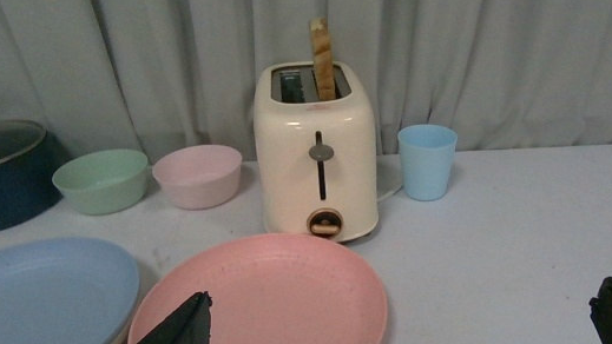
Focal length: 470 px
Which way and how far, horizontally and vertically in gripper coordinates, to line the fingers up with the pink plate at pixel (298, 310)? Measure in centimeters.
Left 5.4 cm and down 26.5 cm.
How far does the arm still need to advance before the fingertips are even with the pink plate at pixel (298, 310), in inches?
10.4 in.
